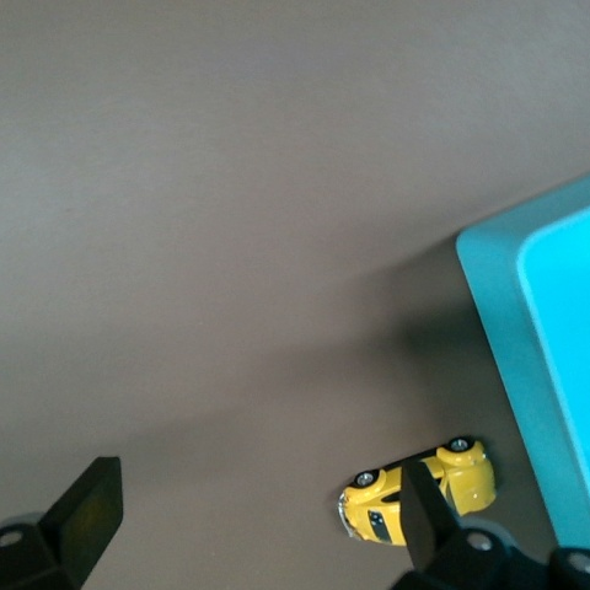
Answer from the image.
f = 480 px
In the end effector's frame, what displacement reaches the yellow beetle car at x=461, y=470 (cm)? Roughly is fine.
=> 12 to the right, 7 down, 14 forward
